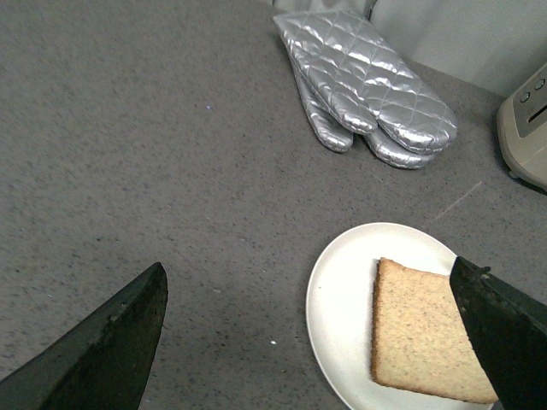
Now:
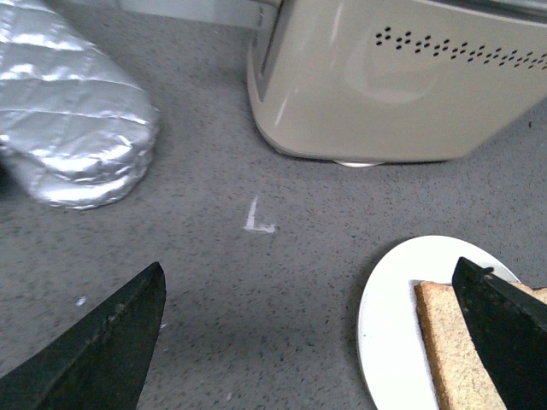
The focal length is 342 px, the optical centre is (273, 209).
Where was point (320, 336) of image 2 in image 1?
[537, 298]
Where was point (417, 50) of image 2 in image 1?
out of view
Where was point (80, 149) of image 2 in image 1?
[422, 129]
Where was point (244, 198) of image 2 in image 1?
[487, 196]
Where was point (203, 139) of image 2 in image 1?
[462, 152]
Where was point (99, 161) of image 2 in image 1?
[431, 140]
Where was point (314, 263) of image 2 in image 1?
[535, 253]
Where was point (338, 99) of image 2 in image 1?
out of view
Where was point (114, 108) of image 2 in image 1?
[439, 114]
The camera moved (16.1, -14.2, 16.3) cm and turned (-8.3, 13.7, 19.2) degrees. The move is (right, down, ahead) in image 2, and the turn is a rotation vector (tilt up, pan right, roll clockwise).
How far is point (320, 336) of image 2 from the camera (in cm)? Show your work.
Same point in image 1: (537, 298)
Lens distortion: small
With the camera's turn undone = (537, 298) rotated by (8.3, -13.7, -19.2) degrees = (429, 173)
Disparity in y = 173 − 336 = -163 px
Pixels from centre = 173 − 209 = -36 px
Depth = (focal length × move down − pixels from centre × move ahead) ÷ disparity = (342 × (-14.2) − (-36) × 16.3) ÷ (-163) = (-4856.4 − (-586.8)) ÷ (-163) = -4269.6 ÷ (-163) = 26.2 cm
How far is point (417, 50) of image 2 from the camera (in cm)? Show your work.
Same point in image 1: out of view, so can't triangulate
Depth ≈ 21.7 cm
